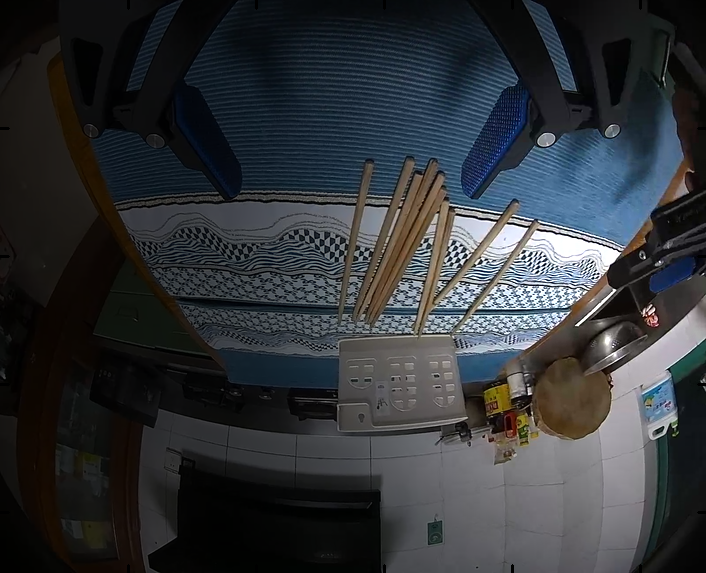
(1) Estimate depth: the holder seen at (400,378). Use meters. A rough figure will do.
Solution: 0.38 m
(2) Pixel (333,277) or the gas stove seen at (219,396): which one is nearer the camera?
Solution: pixel (333,277)
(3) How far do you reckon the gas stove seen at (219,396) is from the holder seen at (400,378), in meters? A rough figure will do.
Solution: 0.82 m
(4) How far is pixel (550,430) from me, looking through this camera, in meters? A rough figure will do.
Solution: 0.56 m
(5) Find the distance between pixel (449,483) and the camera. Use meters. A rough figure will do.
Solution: 0.90 m
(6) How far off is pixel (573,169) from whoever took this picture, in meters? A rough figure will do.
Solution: 0.18 m
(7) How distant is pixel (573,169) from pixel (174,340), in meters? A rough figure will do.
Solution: 1.02 m
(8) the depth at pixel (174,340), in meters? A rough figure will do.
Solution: 0.73 m
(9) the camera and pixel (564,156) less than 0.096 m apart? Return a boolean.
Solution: false
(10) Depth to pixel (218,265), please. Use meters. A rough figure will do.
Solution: 0.28 m
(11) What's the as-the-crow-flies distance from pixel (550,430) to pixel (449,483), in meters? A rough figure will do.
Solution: 0.61 m
